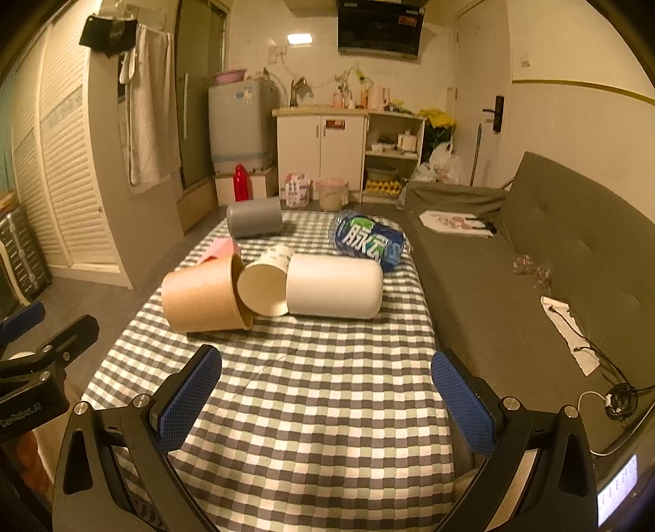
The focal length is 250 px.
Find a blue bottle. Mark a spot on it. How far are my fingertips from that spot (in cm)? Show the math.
Where the fingertips would meet: pixel (329, 344), depth ≈ 12.9 cm
Blue bottle: pixel (369, 242), depth ≈ 34.9 cm
Forward = object depth − fingertip depth = 34.9 − 12.9 = 22.0 cm
Right of the fingertips ≈ 5.8 cm
Down from the fingertips ≈ -8.3 cm
Total distance = √(forward² + right² + down²) = √(22.0² + 5.8² + (-8.3)²) = 24.2 cm
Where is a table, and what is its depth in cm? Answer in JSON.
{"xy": [310, 393], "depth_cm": 21.3}
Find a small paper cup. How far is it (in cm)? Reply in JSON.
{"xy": [264, 284], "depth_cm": 27.2}
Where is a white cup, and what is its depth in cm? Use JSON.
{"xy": [334, 285], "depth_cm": 25.8}
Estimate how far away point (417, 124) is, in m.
1.770
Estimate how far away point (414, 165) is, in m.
1.948
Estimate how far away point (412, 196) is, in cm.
109.9
